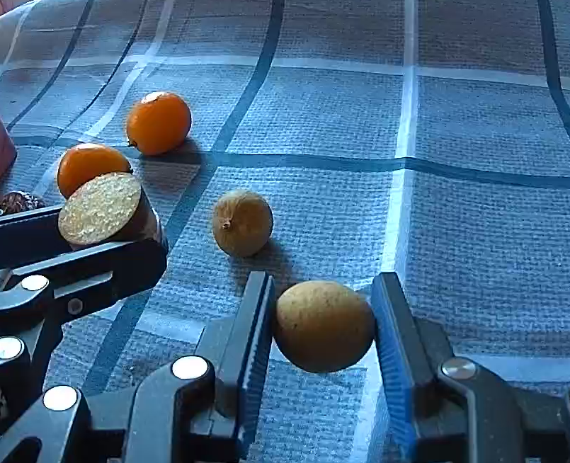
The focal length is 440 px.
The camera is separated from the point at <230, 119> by 264 mm.
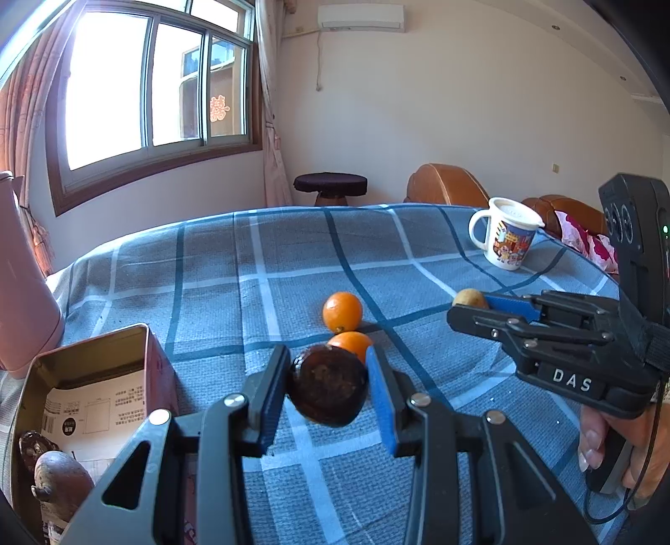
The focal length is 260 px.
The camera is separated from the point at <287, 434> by 146 mm.
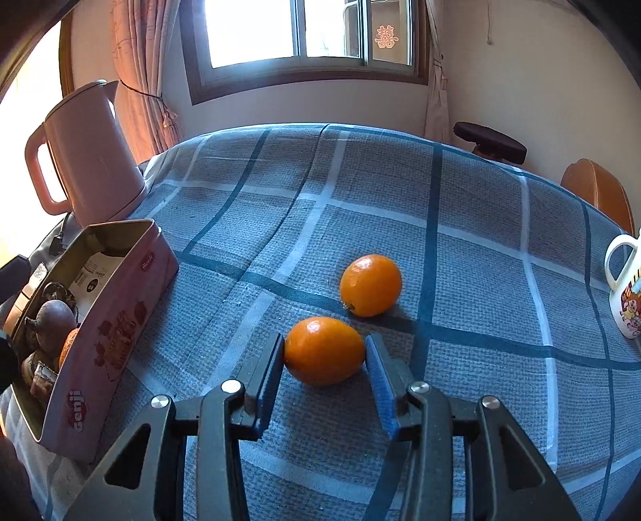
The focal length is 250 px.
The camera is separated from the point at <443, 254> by 186 mm.
